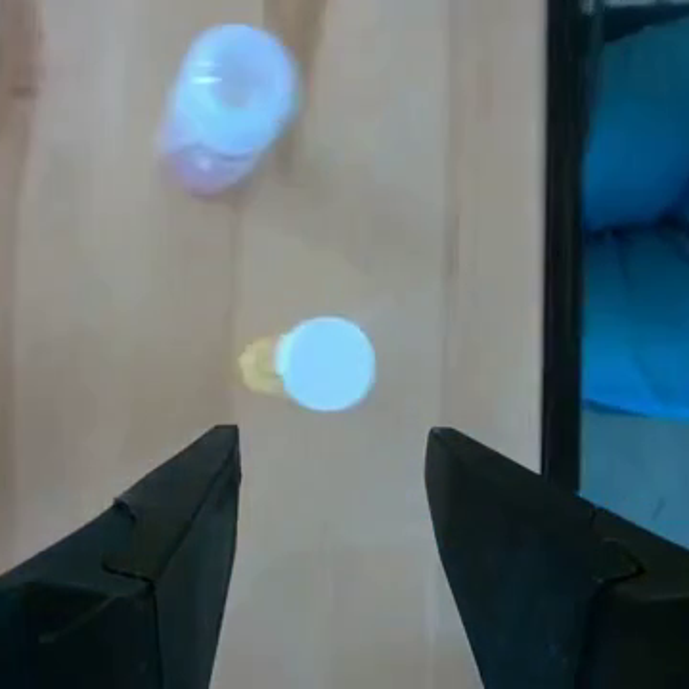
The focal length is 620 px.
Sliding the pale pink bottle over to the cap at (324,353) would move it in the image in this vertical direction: down.
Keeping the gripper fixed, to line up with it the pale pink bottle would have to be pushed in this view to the right.
